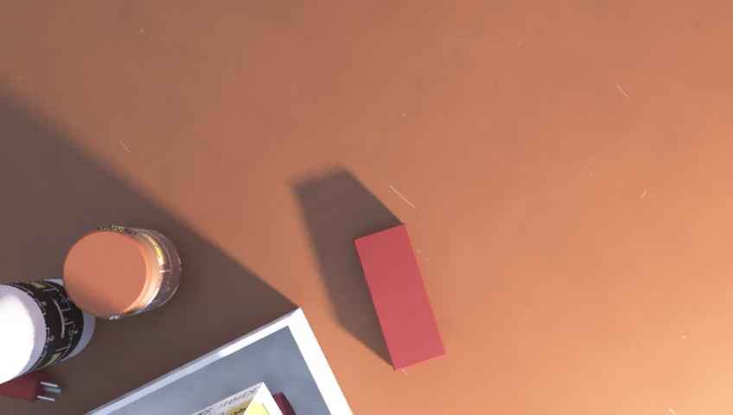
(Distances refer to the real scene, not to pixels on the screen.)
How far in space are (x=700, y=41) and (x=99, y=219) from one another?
589mm

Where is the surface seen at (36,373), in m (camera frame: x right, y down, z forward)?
(-0.302, 0.152, 0.955)

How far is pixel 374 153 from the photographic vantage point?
3.212ft

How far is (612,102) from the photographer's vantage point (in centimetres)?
98.1

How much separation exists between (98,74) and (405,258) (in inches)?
13.27

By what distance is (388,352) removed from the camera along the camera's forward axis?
94.1 centimetres

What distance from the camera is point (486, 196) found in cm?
97.7

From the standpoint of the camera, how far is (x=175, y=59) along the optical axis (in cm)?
98.2

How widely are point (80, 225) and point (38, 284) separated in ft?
0.35

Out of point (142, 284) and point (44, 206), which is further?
point (44, 206)

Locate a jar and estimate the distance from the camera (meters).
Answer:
[121,271], 0.838 meters

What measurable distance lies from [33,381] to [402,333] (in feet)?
1.09

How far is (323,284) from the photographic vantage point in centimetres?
97.4

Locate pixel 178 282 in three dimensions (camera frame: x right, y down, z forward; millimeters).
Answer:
(-174, 69, 963)

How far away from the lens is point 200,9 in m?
0.98

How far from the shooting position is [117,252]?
2.751 feet

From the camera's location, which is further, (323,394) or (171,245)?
(171,245)

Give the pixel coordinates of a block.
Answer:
[399, 296]
